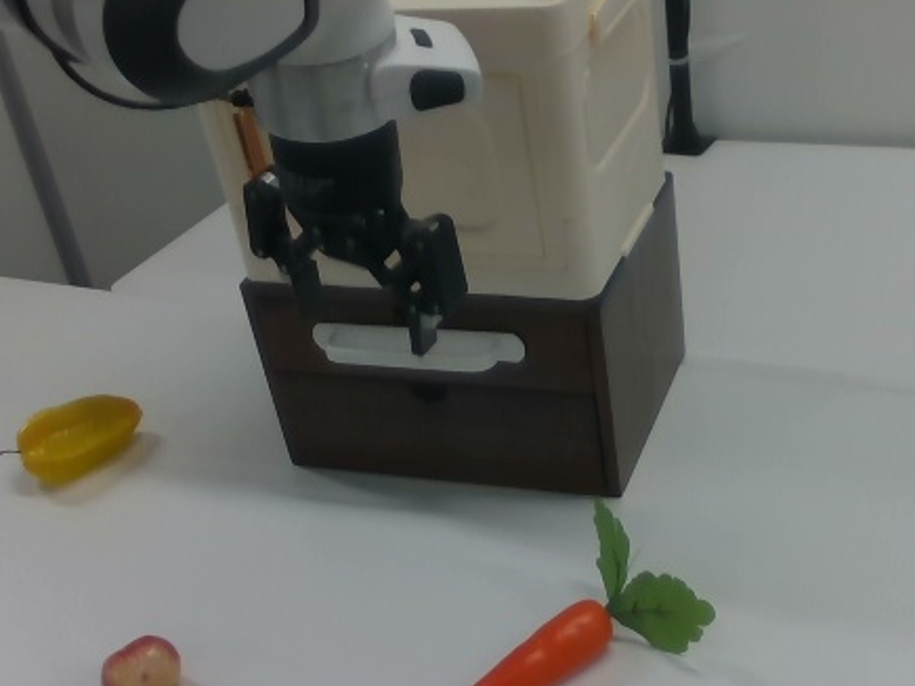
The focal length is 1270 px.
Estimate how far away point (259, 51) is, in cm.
61.9
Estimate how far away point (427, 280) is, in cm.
77.9
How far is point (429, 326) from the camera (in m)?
0.814
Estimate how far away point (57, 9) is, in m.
0.608
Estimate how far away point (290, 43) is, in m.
0.637
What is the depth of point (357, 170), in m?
0.734
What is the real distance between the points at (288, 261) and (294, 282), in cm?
1.8
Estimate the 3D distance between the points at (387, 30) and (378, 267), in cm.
14.8
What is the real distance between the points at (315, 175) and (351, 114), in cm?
4.8
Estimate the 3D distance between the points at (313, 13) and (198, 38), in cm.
7.1
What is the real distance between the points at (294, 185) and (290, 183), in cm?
0.3
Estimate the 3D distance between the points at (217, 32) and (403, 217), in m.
0.201
